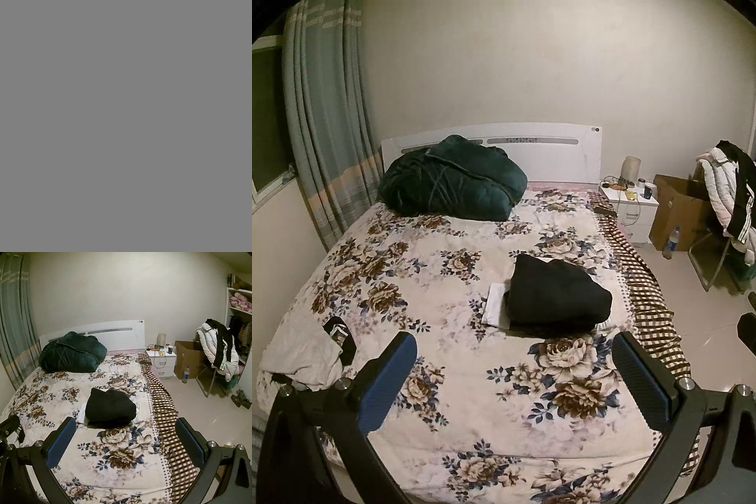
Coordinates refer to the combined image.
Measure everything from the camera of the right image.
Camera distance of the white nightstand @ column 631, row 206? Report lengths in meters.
I'd estimate 1.61 meters.
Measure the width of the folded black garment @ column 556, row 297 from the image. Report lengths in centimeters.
34 centimeters wide.
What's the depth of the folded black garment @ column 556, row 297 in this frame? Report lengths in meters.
Looks like 0.71 meters.
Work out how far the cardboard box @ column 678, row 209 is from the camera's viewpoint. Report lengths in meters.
Estimated at 1.54 meters.
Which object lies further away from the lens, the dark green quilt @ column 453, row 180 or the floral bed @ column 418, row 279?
I'd go with the dark green quilt.
